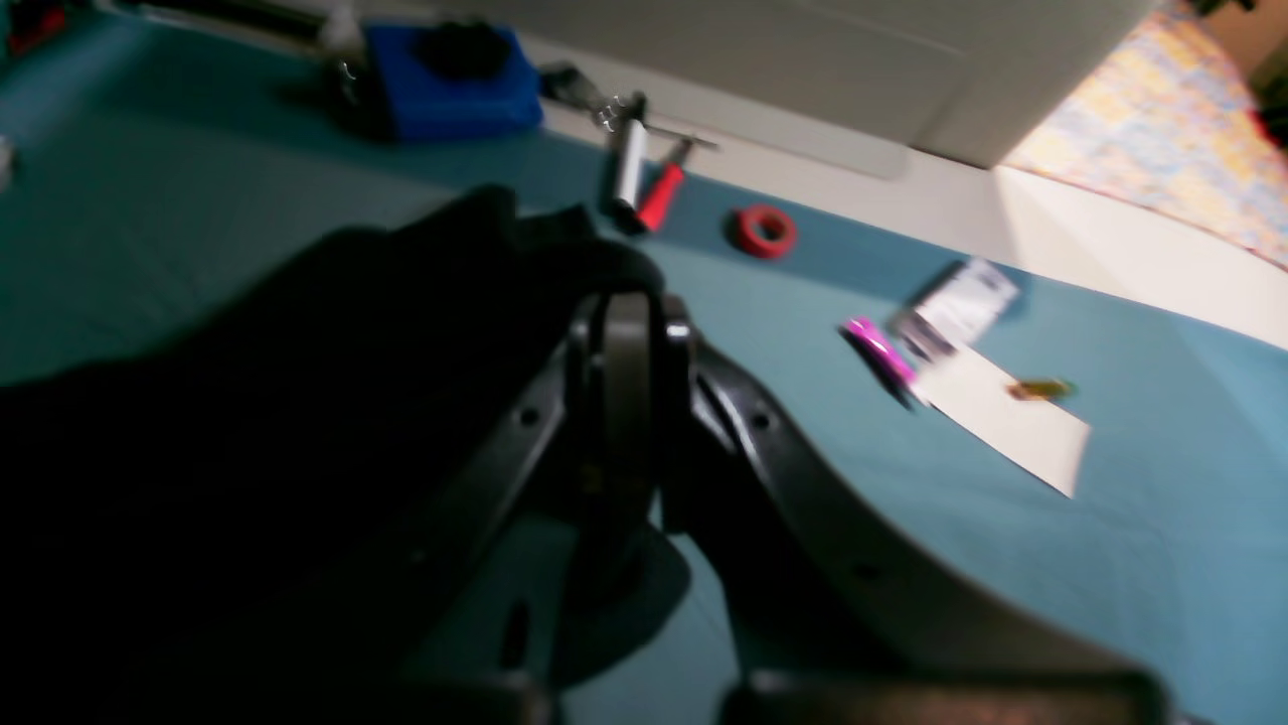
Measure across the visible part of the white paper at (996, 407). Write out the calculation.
Physical size: about 14.8 cm
Endpoints: (931, 365), (1079, 461)
Size in pixels = sqrt((1079 - 931)^2 + (461 - 365)^2) = 176 px
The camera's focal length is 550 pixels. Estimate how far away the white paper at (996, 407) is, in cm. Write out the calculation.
Distance = focal length * physical size / size in pixels = 550 * 14.8 / 176 = 46.2 cm
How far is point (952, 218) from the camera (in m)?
0.593
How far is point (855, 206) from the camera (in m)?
0.553
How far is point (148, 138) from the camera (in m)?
0.373
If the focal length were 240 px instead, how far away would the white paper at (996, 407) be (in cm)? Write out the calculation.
Distance = focal length * physical size / size in pixels = 240 * 14.8 / 176 = 20.2 cm
